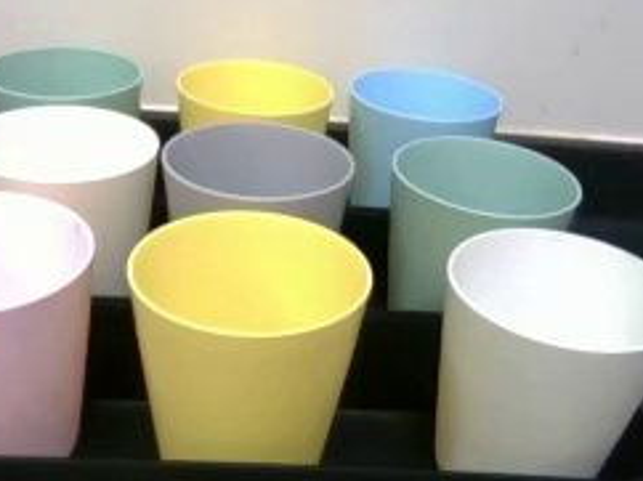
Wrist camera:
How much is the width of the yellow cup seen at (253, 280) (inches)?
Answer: I'd estimate 2.5 inches.
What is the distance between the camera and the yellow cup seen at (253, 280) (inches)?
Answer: That's 11.7 inches.
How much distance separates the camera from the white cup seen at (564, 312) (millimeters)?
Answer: Its depth is about 299 millimeters.
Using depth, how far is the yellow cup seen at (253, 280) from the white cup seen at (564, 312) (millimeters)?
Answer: I'd say 108 millimeters.
